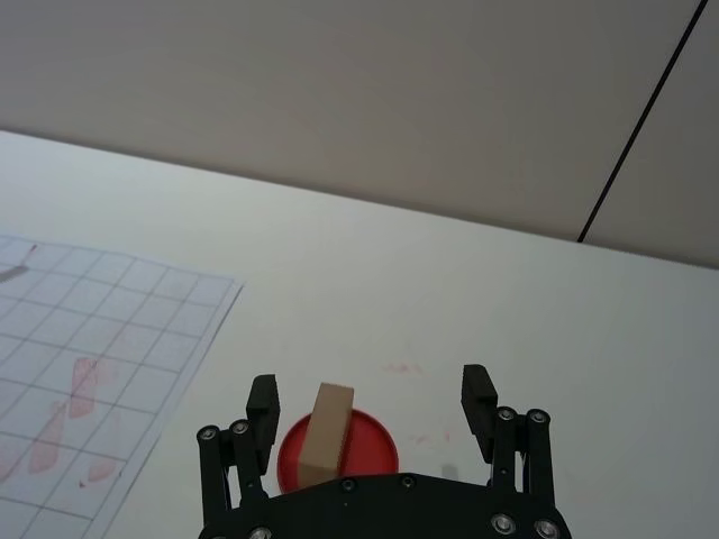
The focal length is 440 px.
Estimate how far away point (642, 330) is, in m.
0.34
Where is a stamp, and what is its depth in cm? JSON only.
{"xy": [328, 431], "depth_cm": 21.0}
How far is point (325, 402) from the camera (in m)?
0.22
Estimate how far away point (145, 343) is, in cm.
30.2
